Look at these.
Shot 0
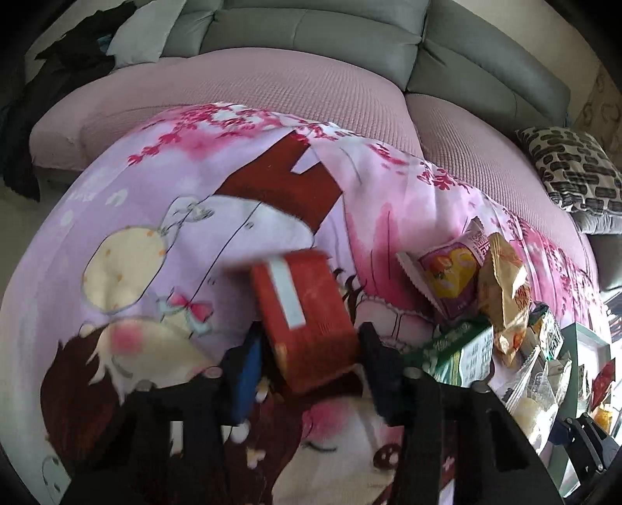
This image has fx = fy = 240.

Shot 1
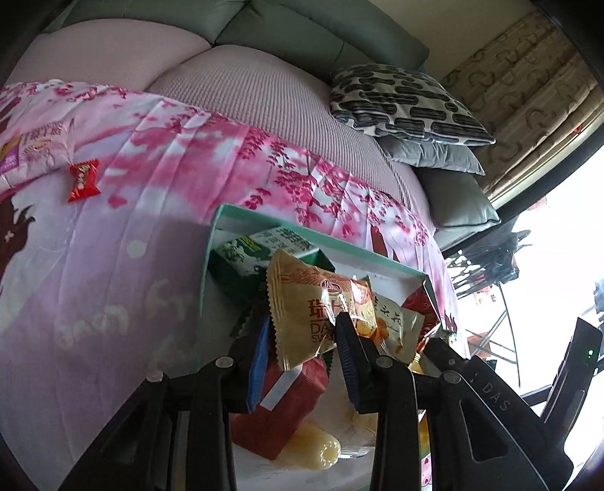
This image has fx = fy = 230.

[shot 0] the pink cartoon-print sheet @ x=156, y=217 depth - 13.5 cm
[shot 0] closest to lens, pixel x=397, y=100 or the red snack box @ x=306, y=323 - The red snack box @ x=306, y=323
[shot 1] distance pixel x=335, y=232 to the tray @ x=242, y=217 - 12.2 cm
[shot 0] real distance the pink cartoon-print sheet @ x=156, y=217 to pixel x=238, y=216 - 5.9 cm
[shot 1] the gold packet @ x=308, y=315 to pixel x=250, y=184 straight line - 15.2 cm
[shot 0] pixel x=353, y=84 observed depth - 39.2 cm
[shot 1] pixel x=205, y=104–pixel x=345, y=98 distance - 31.7 cm
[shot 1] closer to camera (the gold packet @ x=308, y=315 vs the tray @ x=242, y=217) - The gold packet
